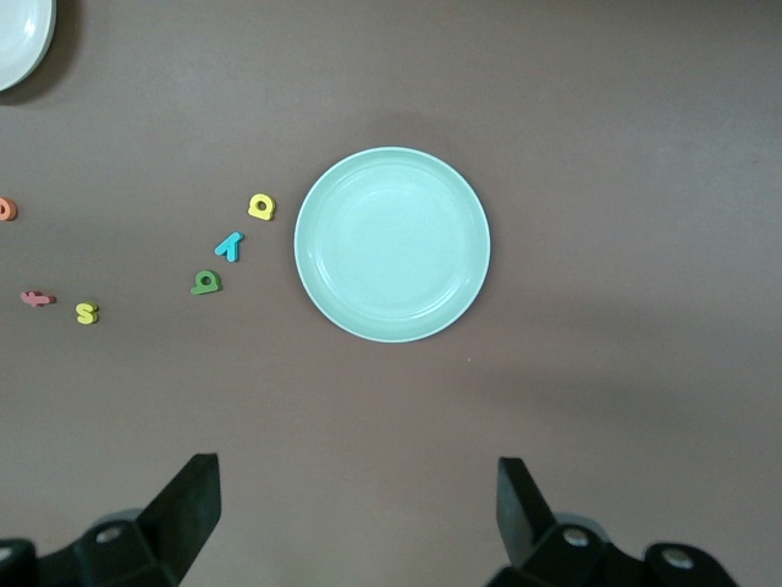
Query: Tell me the width of the green plate in the real world. I need it in cm.
Result: 19.9 cm
Query: If I'm looking through this camera, how far away is the green plate? I need it in cm.
Result: 49.8 cm
